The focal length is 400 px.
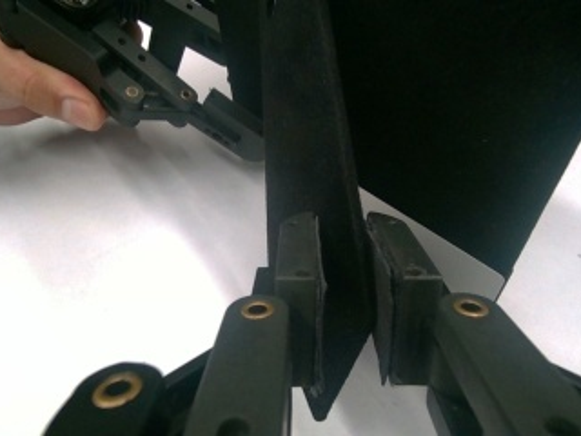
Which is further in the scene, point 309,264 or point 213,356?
point 309,264

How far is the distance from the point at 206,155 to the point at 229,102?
0.192ft

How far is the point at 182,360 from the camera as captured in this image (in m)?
0.155

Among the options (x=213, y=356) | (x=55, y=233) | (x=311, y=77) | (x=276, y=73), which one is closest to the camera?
(x=213, y=356)

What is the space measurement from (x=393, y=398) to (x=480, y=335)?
0.089 m

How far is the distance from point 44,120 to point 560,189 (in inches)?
12.87

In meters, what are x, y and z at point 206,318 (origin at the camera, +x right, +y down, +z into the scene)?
(-0.035, 0.042, 0.166)

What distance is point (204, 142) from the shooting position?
0.247m

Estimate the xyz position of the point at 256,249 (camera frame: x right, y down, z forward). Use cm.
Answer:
(-1.6, 1.5, 18.6)

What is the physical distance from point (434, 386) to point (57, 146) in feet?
0.902

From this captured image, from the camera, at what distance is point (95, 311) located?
176 millimetres

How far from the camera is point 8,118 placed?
22.3 centimetres

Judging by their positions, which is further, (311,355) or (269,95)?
(269,95)

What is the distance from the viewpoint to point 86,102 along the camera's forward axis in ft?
0.577

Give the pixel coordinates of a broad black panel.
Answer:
(469,117)

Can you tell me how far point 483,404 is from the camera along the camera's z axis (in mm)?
50

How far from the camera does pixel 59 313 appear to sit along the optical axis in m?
0.178

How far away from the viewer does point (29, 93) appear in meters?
0.177
